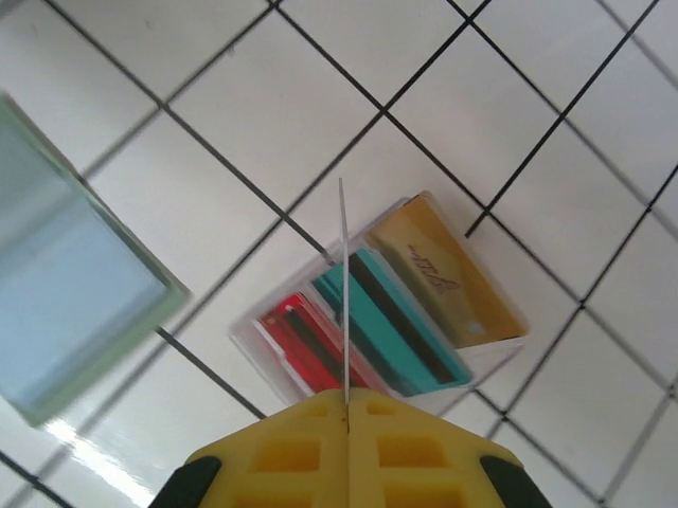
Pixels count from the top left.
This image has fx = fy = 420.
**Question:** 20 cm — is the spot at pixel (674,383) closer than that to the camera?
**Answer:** no

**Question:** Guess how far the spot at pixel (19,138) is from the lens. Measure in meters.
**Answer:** 0.234 m

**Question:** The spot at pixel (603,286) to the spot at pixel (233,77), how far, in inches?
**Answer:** 11.7 in

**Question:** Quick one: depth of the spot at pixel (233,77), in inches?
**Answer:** 10.4 in

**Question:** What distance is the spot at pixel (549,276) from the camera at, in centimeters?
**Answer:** 29.8 cm

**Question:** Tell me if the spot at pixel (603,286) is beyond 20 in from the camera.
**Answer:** no

